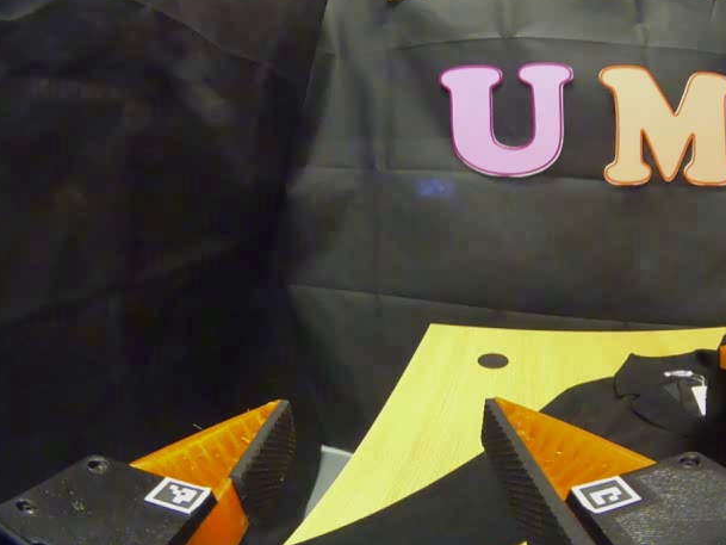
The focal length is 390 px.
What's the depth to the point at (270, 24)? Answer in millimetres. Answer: It's roughly 570 millimetres from the lens.
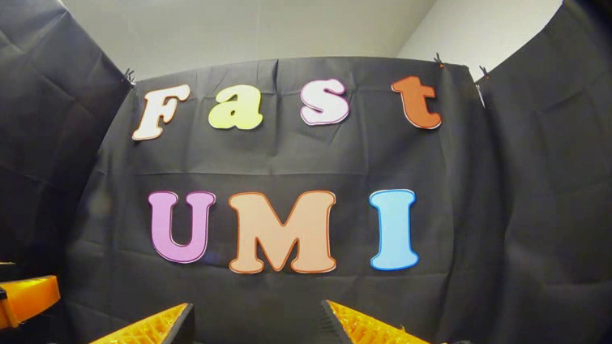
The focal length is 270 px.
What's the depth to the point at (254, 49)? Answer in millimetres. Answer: It's roughly 2376 millimetres from the lens.
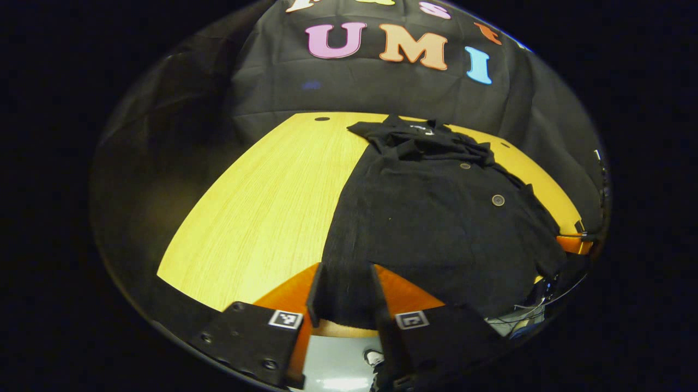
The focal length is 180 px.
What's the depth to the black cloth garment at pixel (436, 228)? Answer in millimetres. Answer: It's roughly 163 millimetres from the lens.
